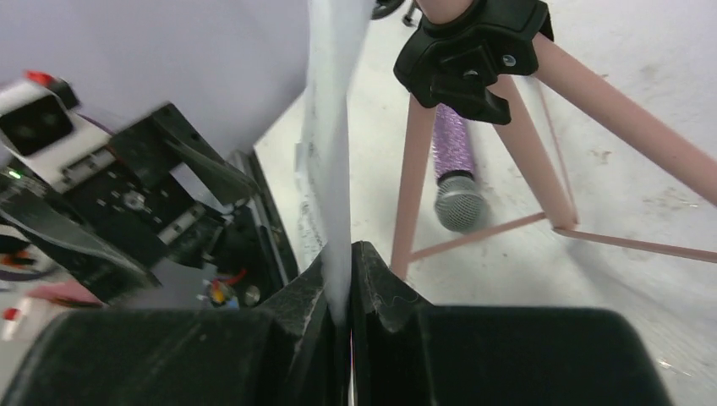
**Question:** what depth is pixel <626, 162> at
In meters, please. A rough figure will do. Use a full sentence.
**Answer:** The camera is separated from pixel <626, 162> by 0.33 m.

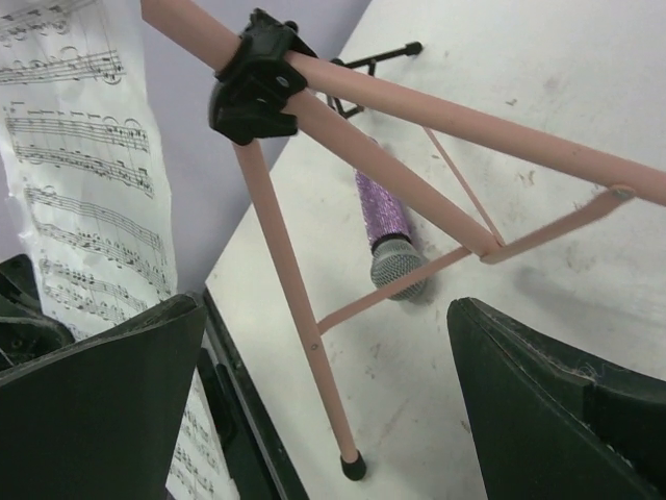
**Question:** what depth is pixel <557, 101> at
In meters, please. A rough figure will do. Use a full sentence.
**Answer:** The camera is separated from pixel <557, 101> by 0.39 m.

